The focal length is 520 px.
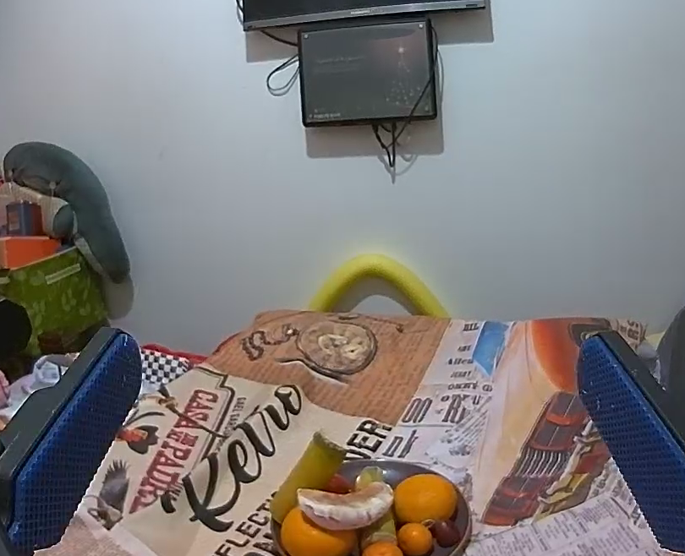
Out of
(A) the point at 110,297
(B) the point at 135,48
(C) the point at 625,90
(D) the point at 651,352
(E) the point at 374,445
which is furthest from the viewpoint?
(A) the point at 110,297

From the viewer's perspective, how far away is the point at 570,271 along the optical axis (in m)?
1.514

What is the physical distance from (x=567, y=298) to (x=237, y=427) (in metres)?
1.219

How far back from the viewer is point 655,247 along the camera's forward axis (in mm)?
1435

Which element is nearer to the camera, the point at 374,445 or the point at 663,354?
the point at 374,445

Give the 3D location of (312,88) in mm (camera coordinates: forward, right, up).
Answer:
(1431, -89, 542)

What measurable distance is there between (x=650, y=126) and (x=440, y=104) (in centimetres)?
66.2

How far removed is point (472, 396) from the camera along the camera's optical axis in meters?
0.700

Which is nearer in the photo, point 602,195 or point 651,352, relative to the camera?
point 651,352

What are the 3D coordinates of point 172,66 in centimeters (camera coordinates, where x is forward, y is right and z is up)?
(157.2, -57.6, 68.6)

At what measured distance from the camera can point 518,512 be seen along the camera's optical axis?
0.486m

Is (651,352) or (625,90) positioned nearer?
(651,352)

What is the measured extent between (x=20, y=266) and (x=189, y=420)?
1.131m

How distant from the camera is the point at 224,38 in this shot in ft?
4.962

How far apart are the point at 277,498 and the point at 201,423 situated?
8.67 inches

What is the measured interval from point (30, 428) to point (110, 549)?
17.58 inches

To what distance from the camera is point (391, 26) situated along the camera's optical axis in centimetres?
133.5

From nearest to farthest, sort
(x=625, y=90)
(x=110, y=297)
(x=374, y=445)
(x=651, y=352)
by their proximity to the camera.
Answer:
(x=374, y=445)
(x=651, y=352)
(x=625, y=90)
(x=110, y=297)

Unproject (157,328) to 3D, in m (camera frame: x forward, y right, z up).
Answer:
(1.864, -0.683, -0.203)

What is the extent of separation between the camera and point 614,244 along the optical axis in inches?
57.50

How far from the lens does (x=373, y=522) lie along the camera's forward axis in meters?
0.450

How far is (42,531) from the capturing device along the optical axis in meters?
0.078

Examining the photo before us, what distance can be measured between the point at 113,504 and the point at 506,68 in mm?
1423
